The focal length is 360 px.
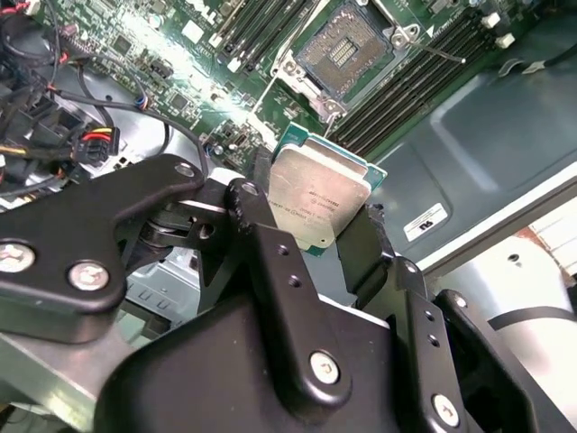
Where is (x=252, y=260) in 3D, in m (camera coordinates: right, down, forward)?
(-0.008, 0.011, 0.084)

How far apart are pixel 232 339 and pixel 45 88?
280 millimetres

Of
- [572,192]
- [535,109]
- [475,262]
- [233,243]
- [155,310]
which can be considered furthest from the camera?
[475,262]

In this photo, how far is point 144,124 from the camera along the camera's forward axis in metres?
0.328

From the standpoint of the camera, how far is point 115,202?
0.263 ft

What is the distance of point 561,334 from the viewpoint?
319 mm

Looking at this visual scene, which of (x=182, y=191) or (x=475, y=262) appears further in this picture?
(x=475, y=262)

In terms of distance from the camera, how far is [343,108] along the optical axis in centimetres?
30.1

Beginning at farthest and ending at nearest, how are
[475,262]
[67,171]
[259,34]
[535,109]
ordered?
1. [475,262]
2. [259,34]
3. [67,171]
4. [535,109]

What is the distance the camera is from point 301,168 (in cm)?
13.9

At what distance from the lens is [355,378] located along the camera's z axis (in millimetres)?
73

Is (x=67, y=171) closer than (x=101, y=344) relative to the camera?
No

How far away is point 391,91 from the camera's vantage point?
0.292 metres

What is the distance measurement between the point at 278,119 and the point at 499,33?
6.93 inches

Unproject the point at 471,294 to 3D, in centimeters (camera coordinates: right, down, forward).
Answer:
(19.5, 8.5, 37.5)

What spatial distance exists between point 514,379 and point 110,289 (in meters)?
0.097

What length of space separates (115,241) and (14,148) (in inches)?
8.96

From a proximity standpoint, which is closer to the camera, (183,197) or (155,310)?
(183,197)

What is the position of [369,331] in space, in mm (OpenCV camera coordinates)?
(20, 29, 88)

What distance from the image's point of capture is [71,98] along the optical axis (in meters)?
0.279

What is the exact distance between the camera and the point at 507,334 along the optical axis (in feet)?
1.091

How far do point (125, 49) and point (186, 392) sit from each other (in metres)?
0.296

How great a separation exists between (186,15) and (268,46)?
0.064m
